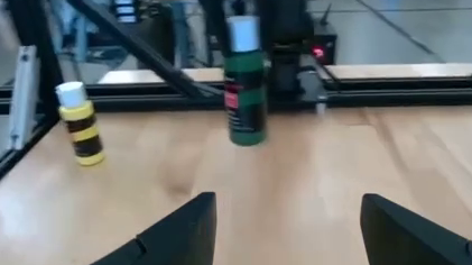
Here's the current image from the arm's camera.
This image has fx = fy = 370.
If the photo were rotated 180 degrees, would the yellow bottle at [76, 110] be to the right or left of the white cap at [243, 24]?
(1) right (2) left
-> (1)
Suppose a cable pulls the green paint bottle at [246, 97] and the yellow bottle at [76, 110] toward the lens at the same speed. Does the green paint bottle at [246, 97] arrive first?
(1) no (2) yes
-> (2)
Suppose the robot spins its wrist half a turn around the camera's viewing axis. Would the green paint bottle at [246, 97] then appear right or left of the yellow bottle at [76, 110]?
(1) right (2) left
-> (2)
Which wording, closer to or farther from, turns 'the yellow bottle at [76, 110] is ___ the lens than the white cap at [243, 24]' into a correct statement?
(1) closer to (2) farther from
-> (2)
